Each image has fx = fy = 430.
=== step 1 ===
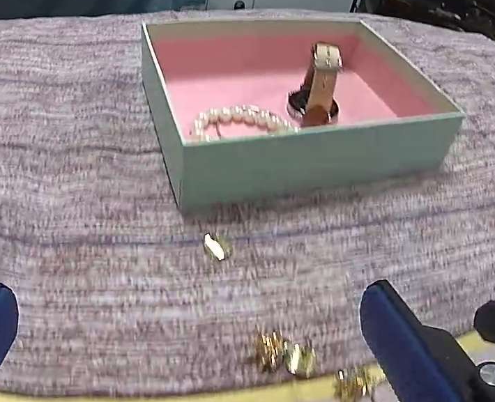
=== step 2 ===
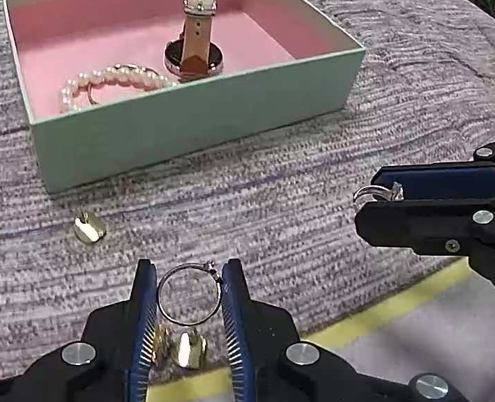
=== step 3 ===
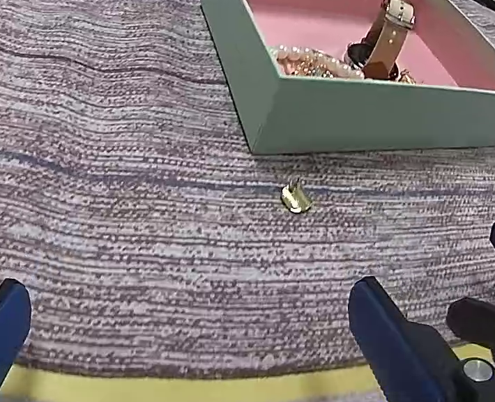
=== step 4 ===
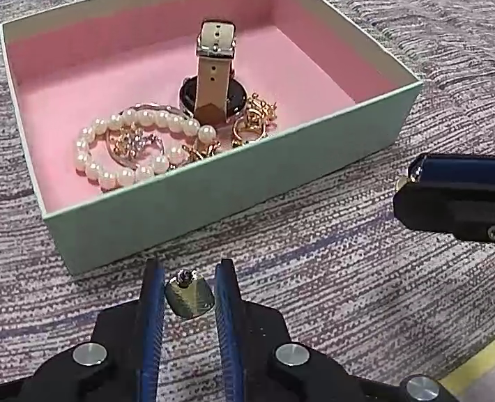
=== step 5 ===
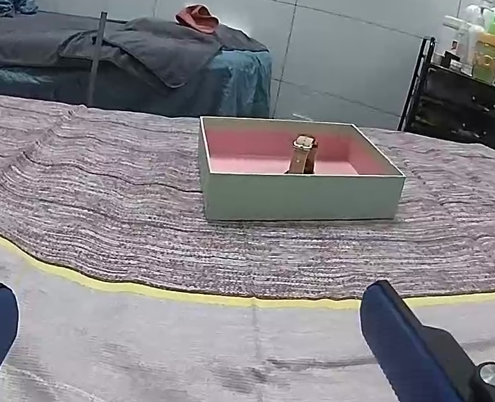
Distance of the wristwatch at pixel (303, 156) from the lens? 438mm
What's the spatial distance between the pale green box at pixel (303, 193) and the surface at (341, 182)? 38mm
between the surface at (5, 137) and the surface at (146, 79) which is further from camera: the surface at (146, 79)
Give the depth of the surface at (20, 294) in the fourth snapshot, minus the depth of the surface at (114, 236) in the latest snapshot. -174mm
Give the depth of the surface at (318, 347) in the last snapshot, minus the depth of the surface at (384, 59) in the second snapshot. -73mm
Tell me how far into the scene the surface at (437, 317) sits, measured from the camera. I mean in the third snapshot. 173mm
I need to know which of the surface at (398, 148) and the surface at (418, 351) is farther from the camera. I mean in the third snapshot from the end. the surface at (398, 148)
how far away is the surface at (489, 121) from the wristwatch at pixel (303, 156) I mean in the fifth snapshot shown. 760mm
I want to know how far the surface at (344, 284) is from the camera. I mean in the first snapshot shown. 215mm
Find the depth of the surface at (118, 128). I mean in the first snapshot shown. 278mm
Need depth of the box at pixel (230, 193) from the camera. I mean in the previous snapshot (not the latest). 189mm
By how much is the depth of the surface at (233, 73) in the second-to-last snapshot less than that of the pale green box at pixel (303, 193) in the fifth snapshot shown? 125mm
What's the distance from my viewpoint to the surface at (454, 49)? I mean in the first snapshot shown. 470mm
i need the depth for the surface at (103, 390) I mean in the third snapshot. 120mm
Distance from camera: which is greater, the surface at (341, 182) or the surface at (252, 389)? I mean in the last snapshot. the surface at (341, 182)
